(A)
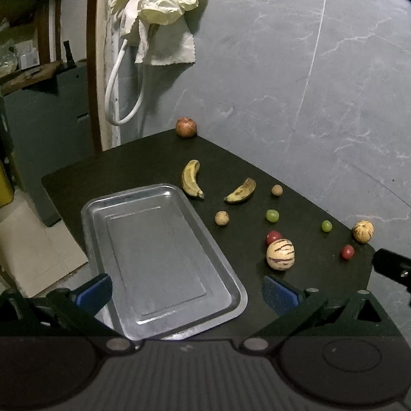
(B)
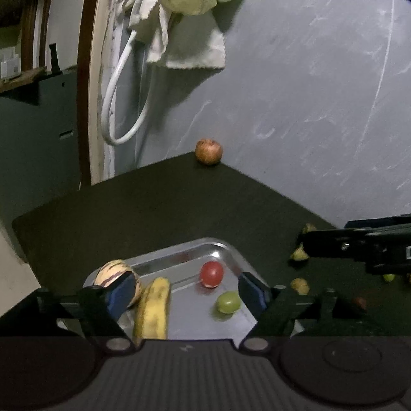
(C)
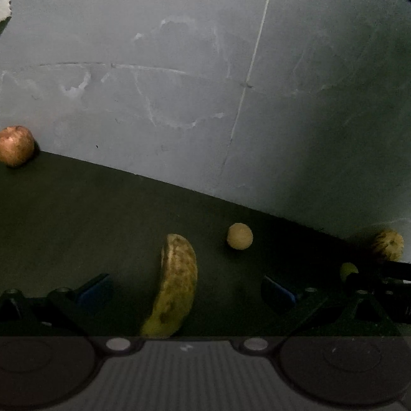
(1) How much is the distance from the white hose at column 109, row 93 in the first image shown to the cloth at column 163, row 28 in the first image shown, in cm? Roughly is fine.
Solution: About 26 centimeters, straight-line.
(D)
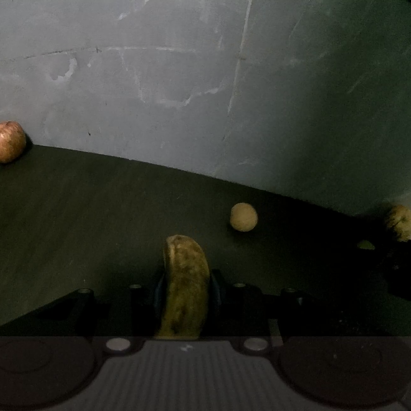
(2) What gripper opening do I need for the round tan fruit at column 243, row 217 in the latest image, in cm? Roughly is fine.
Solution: Looks like 3 centimeters.
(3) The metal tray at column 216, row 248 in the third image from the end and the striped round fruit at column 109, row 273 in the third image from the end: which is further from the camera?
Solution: The more distant is the metal tray.
